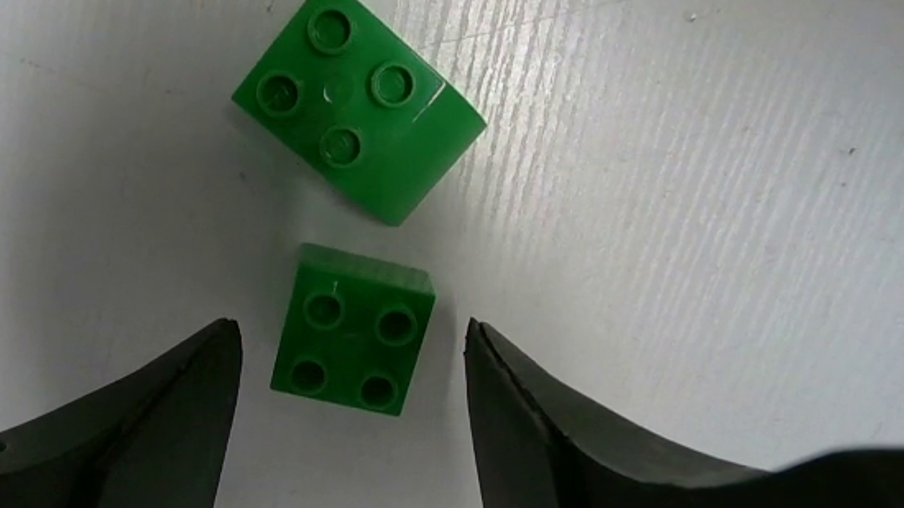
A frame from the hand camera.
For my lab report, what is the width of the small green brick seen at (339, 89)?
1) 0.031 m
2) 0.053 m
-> 1)
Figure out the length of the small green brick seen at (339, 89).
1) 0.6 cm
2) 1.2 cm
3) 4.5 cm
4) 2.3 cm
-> 3)
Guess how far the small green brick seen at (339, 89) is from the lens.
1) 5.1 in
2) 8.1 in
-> 1)
